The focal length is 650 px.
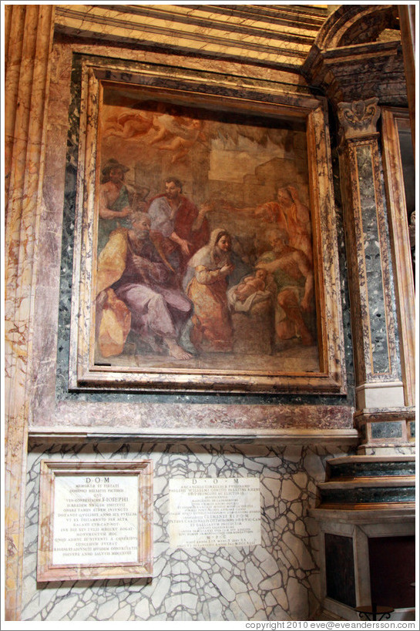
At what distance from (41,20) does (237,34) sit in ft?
6.78

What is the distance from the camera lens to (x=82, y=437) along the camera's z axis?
17.4 ft

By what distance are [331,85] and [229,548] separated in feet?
15.5

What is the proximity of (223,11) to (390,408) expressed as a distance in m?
4.44

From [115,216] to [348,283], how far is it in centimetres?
241

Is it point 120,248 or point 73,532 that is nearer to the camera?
point 73,532

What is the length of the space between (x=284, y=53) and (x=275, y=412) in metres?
3.86

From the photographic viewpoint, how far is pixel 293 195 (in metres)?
6.79

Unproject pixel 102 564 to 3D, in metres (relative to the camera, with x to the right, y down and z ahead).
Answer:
(-0.85, 1.97, 5.16)

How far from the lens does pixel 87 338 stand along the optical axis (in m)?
5.69

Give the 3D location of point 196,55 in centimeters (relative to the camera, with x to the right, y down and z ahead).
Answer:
(-14, -270, 677)

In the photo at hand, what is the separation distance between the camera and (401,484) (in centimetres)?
513

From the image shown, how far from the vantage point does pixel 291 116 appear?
701 centimetres

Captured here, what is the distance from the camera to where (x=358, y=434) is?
19.5 feet

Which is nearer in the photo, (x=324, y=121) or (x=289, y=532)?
(x=289, y=532)

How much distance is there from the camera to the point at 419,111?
3.63m

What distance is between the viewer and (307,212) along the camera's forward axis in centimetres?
678

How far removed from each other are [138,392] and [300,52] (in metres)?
4.09

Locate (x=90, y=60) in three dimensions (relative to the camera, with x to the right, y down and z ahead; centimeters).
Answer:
(-118, -251, 641)

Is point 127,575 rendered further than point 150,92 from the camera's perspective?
No

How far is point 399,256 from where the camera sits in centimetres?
634
